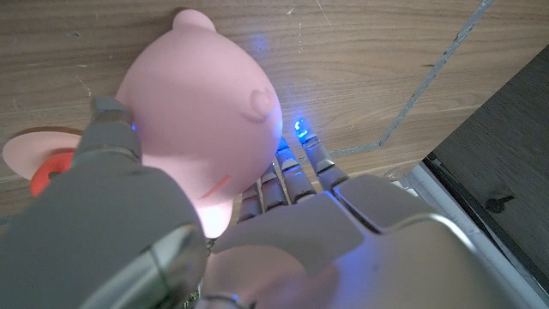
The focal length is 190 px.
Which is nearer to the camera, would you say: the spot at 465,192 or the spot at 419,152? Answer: spot at 419,152
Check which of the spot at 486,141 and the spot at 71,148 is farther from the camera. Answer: spot at 486,141
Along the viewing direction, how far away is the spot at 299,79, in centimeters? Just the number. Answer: 23.5
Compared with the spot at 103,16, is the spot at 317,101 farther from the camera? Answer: yep
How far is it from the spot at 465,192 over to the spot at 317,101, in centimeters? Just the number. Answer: 168.1
